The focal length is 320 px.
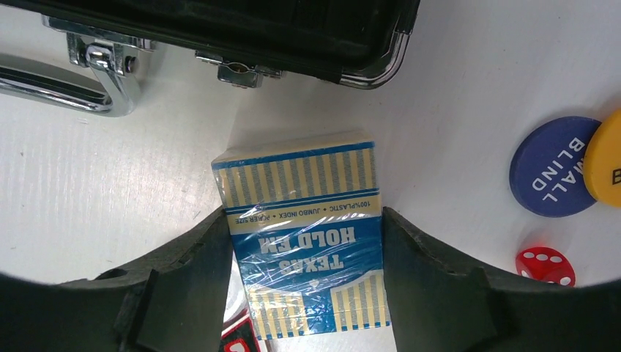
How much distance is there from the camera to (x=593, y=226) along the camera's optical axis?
0.508 feet

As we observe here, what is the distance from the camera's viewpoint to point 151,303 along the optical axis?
0.207ft

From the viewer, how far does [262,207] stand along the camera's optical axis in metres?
0.128

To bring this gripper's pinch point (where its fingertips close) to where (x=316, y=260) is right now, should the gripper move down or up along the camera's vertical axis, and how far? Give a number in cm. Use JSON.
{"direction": "down", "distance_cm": 1.9}

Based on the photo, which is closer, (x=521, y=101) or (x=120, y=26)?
(x=120, y=26)

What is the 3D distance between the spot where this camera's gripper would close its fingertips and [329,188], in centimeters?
2.8

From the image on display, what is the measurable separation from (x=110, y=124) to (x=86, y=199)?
4.1 cm

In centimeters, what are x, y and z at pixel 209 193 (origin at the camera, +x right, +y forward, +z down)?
(-4.9, 15.1, 0.8)

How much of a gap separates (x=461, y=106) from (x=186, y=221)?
0.139m

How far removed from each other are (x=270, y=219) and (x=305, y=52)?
6.6 cm

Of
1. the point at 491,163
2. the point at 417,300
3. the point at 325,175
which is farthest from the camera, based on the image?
the point at 491,163

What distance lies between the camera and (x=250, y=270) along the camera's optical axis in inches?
5.32

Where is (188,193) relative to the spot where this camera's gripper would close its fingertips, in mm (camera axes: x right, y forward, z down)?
(-58, 1, -9)

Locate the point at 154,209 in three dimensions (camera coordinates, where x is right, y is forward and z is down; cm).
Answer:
(-7.8, 15.3, 1.6)

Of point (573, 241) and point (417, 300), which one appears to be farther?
point (573, 241)

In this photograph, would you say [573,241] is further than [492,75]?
Yes

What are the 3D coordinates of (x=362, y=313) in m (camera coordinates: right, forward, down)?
(0.022, 0.142, 0.062)

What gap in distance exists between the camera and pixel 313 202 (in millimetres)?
127

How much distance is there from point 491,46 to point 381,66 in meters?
0.063

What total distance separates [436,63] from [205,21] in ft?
0.303

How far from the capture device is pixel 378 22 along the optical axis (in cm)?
9.7

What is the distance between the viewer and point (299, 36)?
9.5cm

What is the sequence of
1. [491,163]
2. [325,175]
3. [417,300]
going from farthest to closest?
[491,163], [325,175], [417,300]

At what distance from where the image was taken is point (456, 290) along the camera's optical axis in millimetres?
68

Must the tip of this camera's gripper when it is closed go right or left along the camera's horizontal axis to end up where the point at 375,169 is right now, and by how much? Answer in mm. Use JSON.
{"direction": "right", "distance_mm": 26}

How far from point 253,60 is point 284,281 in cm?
9.0

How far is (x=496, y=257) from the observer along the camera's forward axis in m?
0.161
